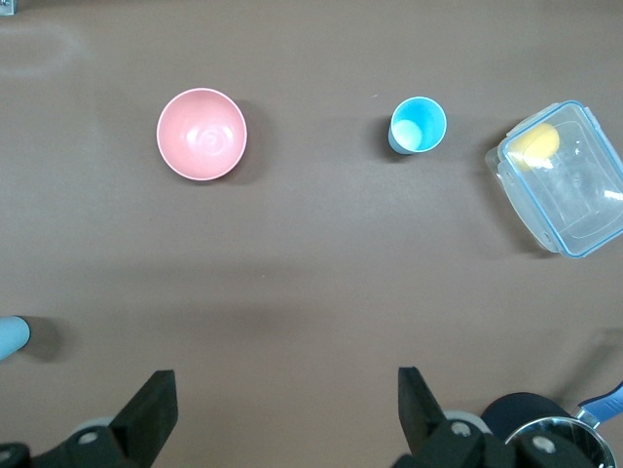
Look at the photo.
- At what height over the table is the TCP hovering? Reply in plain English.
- The tips are 44.8 centimeters up.
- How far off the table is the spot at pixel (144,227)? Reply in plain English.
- It's 0.0 centimeters up.
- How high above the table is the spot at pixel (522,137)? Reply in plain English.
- Its height is 6.5 centimeters.
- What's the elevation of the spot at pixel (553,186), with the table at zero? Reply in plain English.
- Its height is 6.1 centimeters.
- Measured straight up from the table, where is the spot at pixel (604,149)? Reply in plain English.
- It's 5.7 centimeters up.
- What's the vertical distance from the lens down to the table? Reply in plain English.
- It's 60.8 centimeters up.
